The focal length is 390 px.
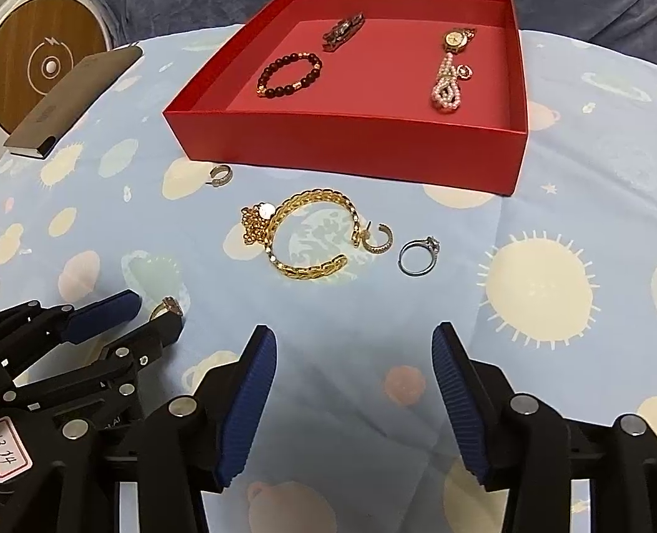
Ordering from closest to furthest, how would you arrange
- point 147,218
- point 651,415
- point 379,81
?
1. point 651,415
2. point 147,218
3. point 379,81

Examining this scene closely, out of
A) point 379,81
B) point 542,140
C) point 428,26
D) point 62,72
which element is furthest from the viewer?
point 62,72

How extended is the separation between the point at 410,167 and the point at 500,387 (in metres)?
0.16

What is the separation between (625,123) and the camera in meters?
0.22

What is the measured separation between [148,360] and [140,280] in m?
0.08

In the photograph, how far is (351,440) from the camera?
0.16 m

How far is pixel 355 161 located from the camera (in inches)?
8.99

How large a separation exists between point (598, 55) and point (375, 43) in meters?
0.23

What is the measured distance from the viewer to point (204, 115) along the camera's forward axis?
0.23m

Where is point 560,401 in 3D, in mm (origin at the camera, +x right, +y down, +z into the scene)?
(107, 66, 149)

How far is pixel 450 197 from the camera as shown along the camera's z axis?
0.716 feet

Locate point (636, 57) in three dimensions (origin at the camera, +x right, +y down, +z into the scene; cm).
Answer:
(62.3, -41.1, 50.1)

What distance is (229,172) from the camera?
263 mm

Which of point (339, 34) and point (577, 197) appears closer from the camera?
point (577, 197)

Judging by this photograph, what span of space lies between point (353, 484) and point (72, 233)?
0.29 m

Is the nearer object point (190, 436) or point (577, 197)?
point (190, 436)

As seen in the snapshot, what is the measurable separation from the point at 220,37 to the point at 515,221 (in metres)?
0.41

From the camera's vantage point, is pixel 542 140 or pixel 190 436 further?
pixel 542 140

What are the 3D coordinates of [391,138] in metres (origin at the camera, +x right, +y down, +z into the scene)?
(0.035, -0.070, 0.201)

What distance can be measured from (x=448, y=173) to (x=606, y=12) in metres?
0.69

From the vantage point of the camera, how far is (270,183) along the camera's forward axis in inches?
9.94

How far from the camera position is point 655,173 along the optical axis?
0.19 meters

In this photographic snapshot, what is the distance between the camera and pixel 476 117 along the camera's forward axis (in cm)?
24.7
